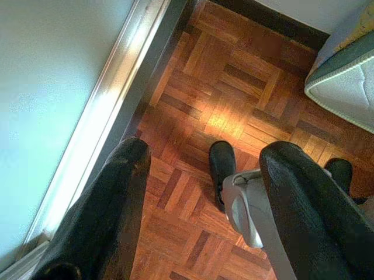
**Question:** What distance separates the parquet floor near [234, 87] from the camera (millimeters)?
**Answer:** 652 mm

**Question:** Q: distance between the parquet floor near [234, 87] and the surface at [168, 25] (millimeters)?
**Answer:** 236 mm

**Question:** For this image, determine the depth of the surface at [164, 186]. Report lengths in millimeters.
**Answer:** 671 mm

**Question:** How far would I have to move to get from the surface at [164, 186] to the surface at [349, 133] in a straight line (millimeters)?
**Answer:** 525 mm

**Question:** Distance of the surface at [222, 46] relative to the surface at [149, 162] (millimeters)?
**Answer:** 615 mm

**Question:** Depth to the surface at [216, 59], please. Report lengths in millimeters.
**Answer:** 649 mm

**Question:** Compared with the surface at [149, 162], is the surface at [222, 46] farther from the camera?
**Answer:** yes

